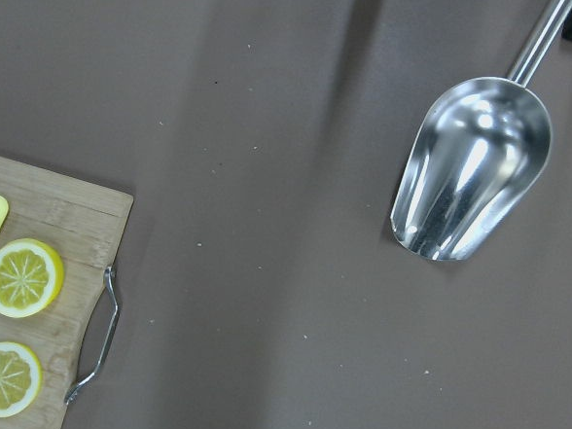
**Question:** Distance of the metal scoop at (473, 169) from the lens?
(a) 36 centimeters
(b) 73 centimeters
**Answer:** a

**Question:** How far is the spot at pixel (78, 228) from the metal scoop at (473, 169)?
(a) 16 centimeters
(b) 67 centimeters
(c) 32 centimeters
**Answer:** c

**Question:** Please estimate how far the spot at pixel (345, 401) lies from the spot at pixel (430, 237).
(a) 15 centimeters
(b) 4 centimeters
(c) 8 centimeters
**Answer:** a

**Question:** Distance of the spot at pixel (78, 228) from the lens?
(a) 112 centimeters
(b) 195 centimeters
(c) 37 centimeters
(d) 64 centimeters
**Answer:** c

